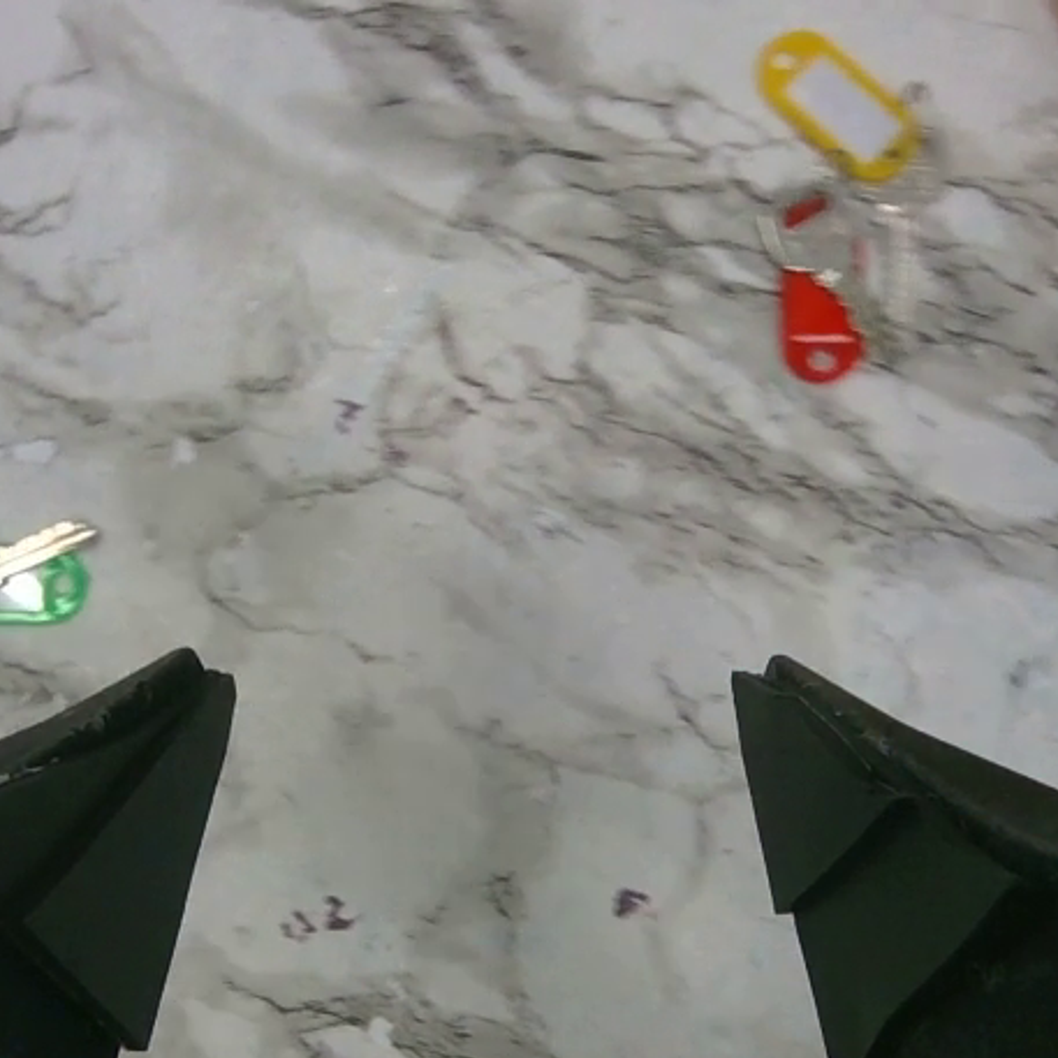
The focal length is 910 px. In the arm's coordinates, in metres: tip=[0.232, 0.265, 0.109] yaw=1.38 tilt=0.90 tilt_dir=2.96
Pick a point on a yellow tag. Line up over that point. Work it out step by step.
Yellow tag: pixel (841, 109)
Going straight down, the gripper lands at: (503, 647)
Error right in the image ~ 0.093 m
Error up in the image ~ 0.141 m
Image right, in the arm's axes = (cos(yaw), sin(yaw)) = (cos(1.38), sin(1.38)) = (0.190, 0.982)
Image up, in the arm's axes = (-sin(yaw), cos(yaw)) = (-0.982, 0.190)
Move = error right * image right + error up * image up = 0.093 * (0.190, 0.982) + 0.141 * (-0.982, 0.190) = (-0.121, 0.118) m
Goal = tip + move = (0.232, 0.265) + (-0.121, 0.118) = (0.111, 0.383) m
Distance to move = sqrt((-0.121)**2 + 0.118**2) = 0.169 m
Lined up already (within 0.02 m)? 0.169 >= 0.02, so no
